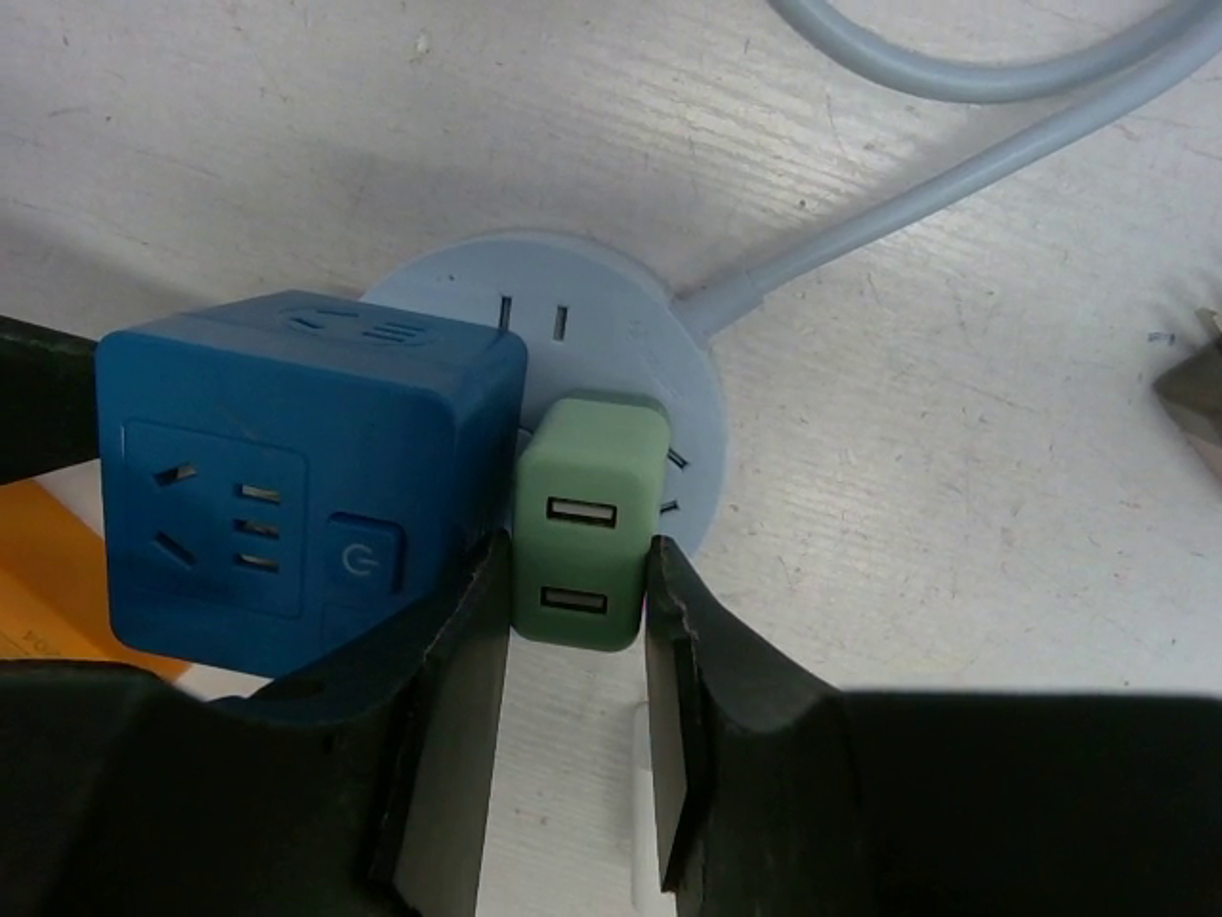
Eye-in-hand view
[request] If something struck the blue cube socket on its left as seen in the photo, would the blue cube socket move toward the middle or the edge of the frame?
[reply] the middle
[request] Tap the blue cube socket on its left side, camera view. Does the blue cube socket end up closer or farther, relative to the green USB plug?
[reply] closer
